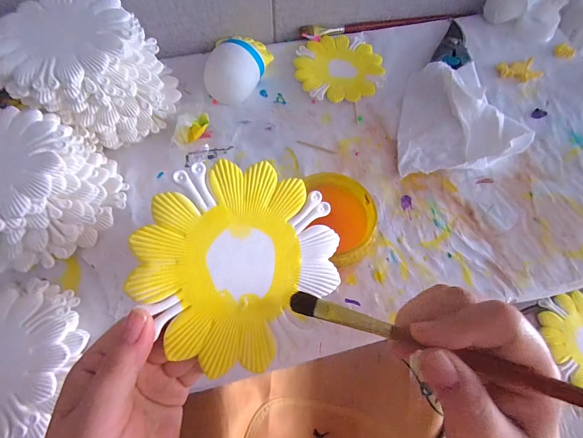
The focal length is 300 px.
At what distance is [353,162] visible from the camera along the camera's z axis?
38.0cm

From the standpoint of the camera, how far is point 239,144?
39.0cm

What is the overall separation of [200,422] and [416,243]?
1.003 feet

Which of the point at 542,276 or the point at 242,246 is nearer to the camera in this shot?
the point at 242,246

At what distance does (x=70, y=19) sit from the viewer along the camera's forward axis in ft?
0.950

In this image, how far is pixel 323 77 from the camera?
42.7 centimetres

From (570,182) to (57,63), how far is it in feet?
1.850

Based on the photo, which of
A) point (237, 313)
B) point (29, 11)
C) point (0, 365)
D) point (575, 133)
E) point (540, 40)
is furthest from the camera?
point (540, 40)

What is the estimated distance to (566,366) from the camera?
0.391 meters

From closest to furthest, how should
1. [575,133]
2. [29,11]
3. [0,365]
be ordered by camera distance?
[0,365] → [29,11] → [575,133]

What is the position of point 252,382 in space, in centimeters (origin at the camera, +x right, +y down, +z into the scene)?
(-4.6, 19.2, 36.1)

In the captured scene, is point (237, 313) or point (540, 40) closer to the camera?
point (237, 313)

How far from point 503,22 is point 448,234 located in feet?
1.224

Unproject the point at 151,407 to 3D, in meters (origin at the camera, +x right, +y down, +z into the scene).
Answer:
(-0.086, 0.116, 0.190)

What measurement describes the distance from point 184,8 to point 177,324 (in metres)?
0.413

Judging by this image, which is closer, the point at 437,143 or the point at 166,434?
the point at 166,434

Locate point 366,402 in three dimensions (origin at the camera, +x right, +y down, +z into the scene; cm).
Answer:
(9.3, 22.8, 38.1)

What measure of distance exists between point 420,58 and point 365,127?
14.9 cm

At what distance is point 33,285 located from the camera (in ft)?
1.009

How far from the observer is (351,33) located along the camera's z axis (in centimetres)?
46.6

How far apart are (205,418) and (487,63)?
0.595 m

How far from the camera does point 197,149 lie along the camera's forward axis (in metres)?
0.370

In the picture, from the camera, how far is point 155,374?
0.616 feet
